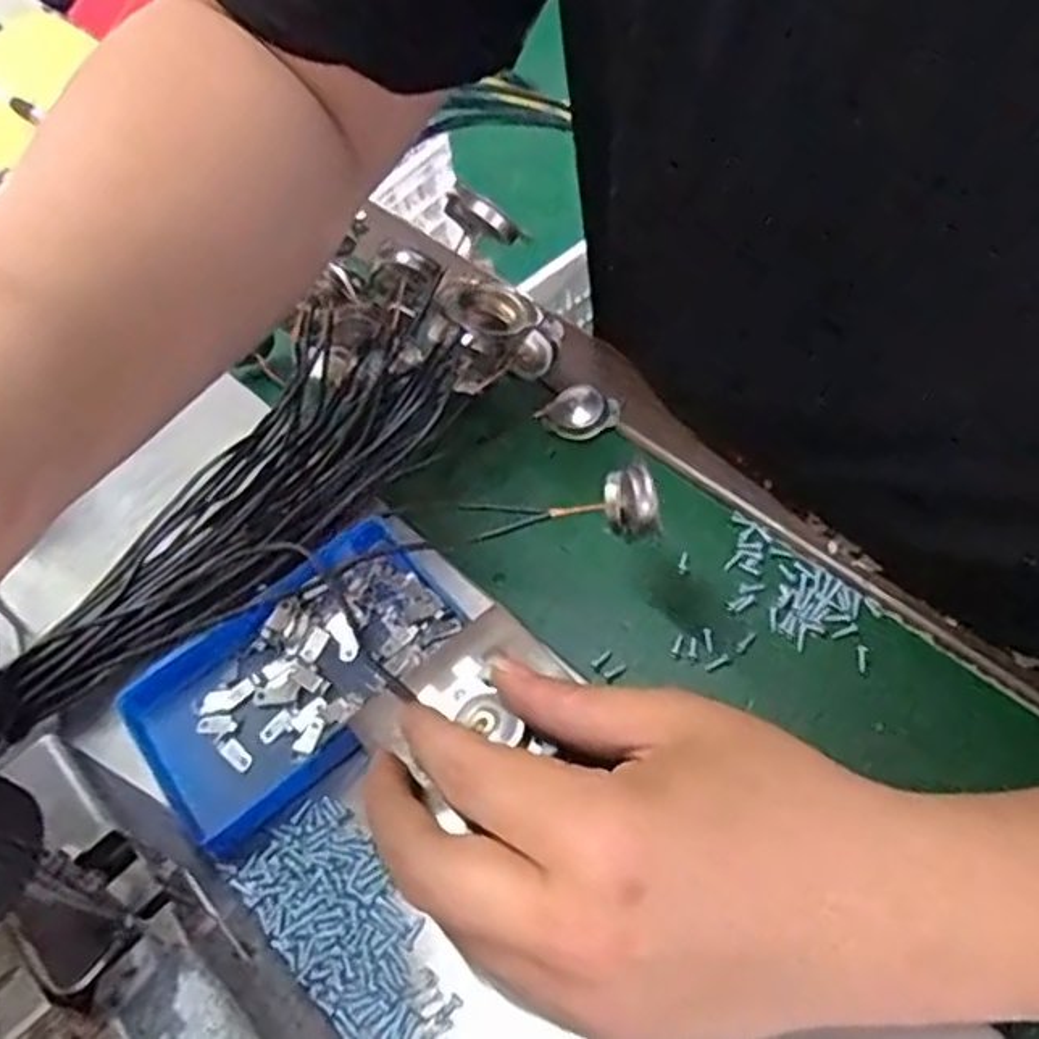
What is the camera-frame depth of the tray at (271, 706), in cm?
32.7
